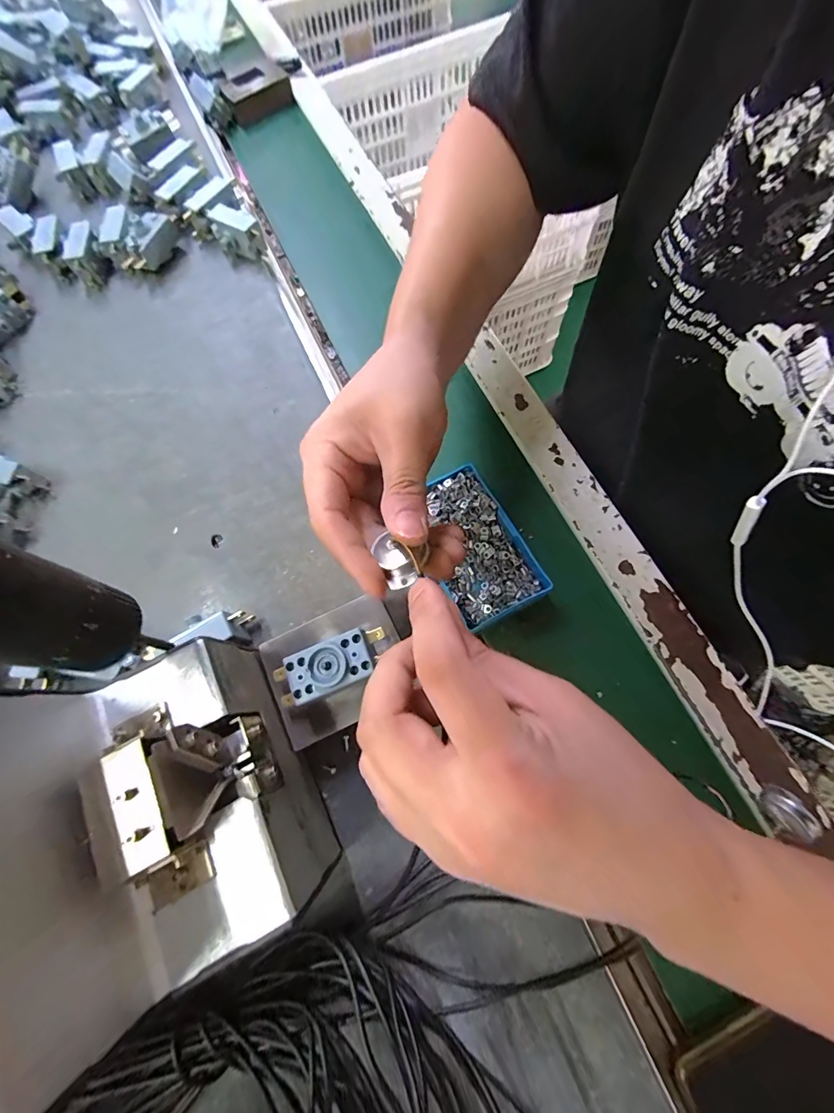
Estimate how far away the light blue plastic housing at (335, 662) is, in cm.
24.0
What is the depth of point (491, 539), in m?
0.30
